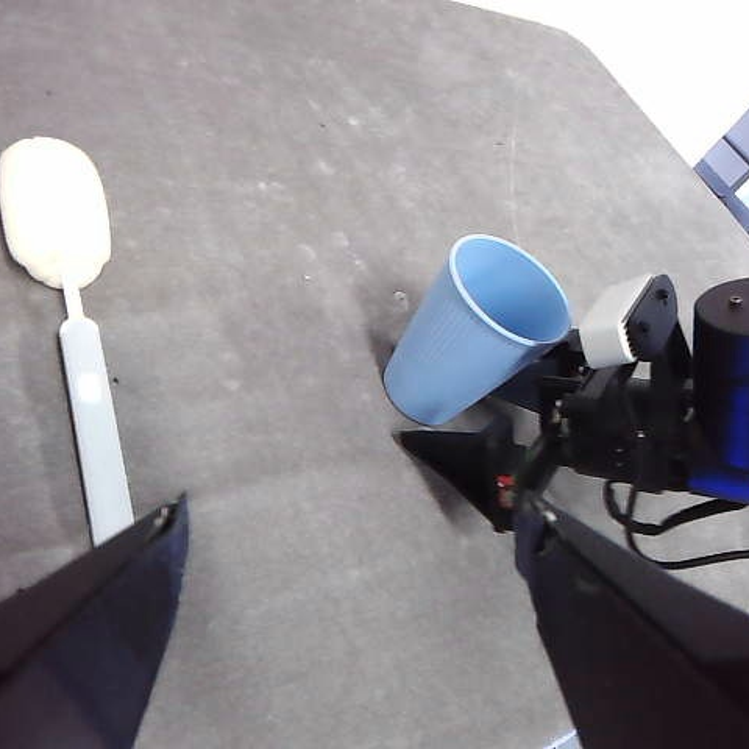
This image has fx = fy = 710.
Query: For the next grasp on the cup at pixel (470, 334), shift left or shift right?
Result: Going by the photo, right.
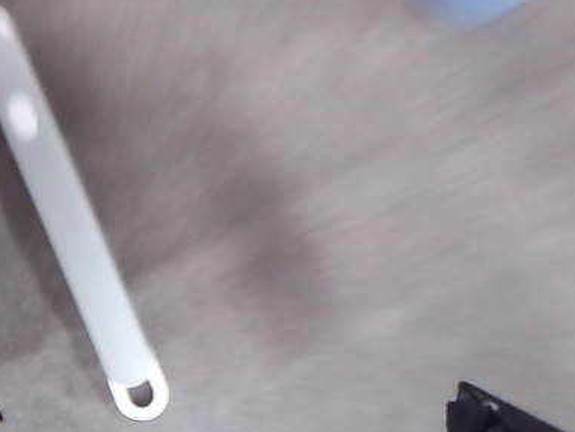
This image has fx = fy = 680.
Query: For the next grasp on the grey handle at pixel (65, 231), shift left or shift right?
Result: Going by the photo, left.
